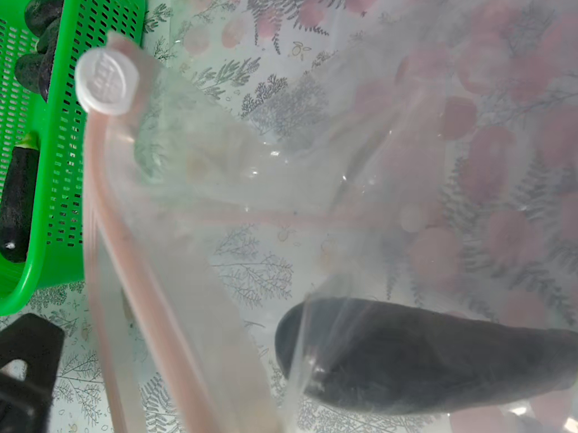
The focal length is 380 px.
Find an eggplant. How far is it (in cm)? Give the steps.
Position in the image: (20, 180)
Edges: (10, 261), (23, 138)
Span in pixels = √((23 − 10)² + (261 − 138)²) = 124 px
Physical span ≈ 15.0 cm
Distance from the camera = focal length × physical span / span in pixels = 380 × 15.0 / 124 = 46.0 cm
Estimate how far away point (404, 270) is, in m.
0.246
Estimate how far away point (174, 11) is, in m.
0.388
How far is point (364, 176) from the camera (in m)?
0.265
